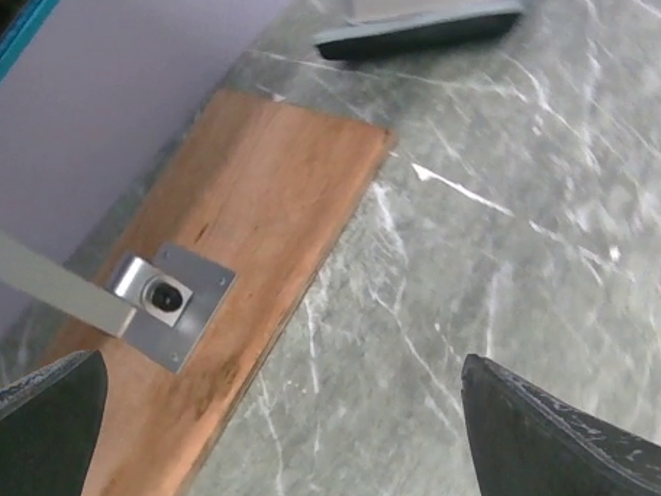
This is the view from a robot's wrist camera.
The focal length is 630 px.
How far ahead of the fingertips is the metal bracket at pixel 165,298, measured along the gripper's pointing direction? 23.8 centimeters from the fingertips.
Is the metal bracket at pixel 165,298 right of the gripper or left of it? Left, judging by the image.
